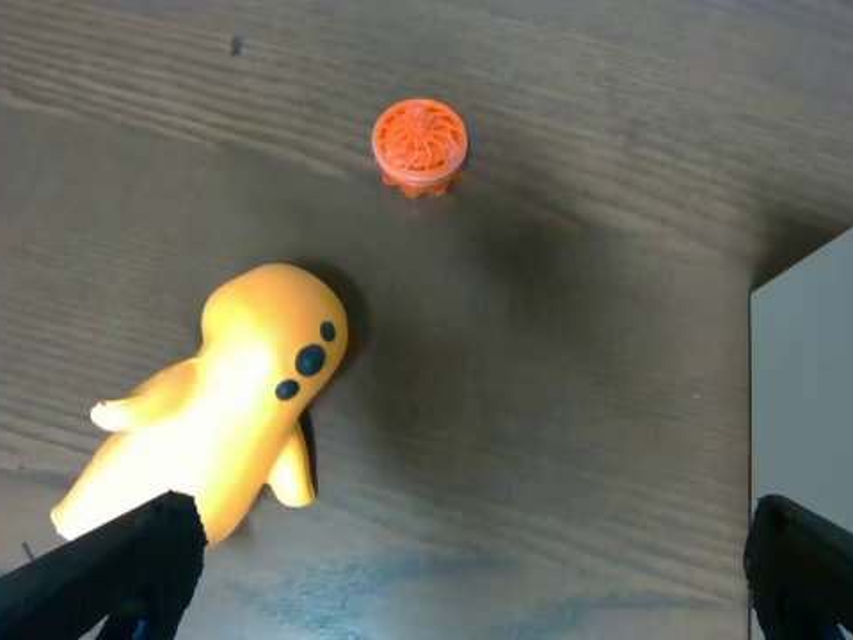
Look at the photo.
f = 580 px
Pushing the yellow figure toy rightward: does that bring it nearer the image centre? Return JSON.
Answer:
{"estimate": "yes"}
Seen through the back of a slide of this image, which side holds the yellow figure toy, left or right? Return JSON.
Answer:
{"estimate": "right"}
